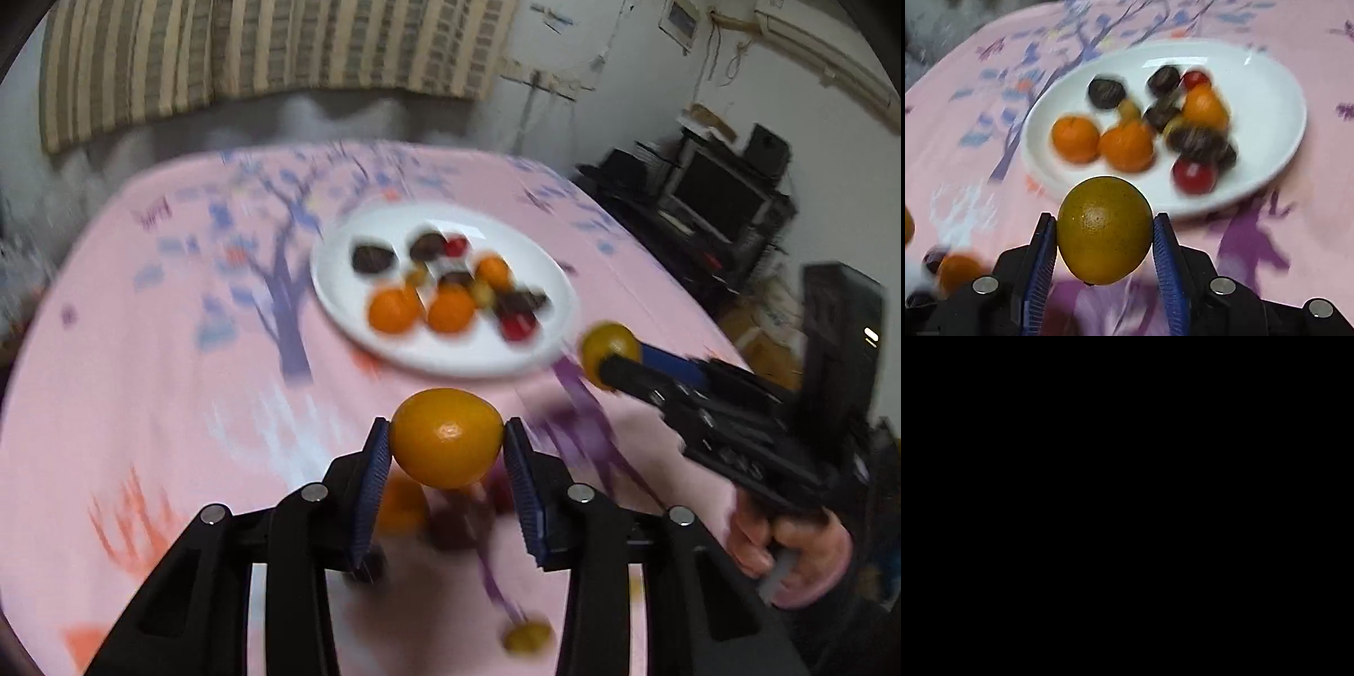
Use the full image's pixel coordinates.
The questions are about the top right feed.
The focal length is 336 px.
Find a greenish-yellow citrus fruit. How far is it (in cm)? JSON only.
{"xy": [1105, 238], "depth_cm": 10.9}
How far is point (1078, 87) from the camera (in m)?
0.37
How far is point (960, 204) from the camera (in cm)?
29.6
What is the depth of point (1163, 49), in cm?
38.3
